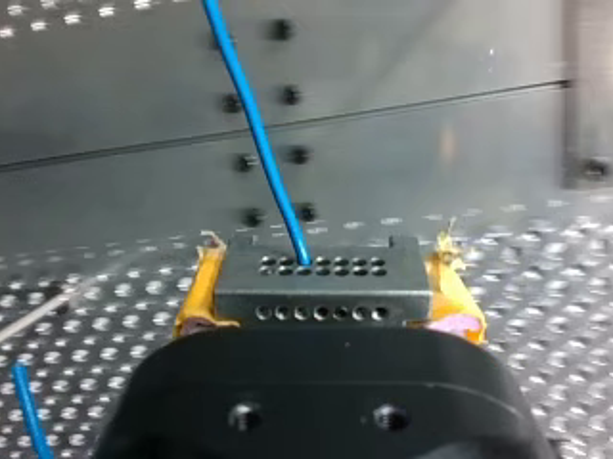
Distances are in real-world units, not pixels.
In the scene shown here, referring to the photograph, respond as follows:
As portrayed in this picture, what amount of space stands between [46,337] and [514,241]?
304mm

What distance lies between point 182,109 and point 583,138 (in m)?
0.212

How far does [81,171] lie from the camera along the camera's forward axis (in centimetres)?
35.3

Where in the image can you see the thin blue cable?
(257, 115)

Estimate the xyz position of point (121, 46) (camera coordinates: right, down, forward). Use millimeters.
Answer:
(-102, -101, 325)

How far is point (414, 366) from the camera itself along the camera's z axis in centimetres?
8.1

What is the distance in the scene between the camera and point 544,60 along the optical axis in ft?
0.918

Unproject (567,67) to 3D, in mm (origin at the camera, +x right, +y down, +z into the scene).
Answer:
(126, -78, 277)

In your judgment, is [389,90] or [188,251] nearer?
[389,90]

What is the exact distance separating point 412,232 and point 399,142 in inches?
1.99

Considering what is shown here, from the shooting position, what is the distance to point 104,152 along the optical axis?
0.346 metres

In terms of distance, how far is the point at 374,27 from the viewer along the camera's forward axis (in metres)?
0.293

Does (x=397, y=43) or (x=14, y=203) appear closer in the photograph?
(x=397, y=43)

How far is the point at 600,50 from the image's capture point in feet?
0.886

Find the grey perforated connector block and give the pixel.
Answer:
[322,274]

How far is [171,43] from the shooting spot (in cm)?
31.8

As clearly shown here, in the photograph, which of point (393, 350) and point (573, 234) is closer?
point (393, 350)

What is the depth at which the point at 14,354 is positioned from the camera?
0.398m

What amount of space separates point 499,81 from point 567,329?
141 mm
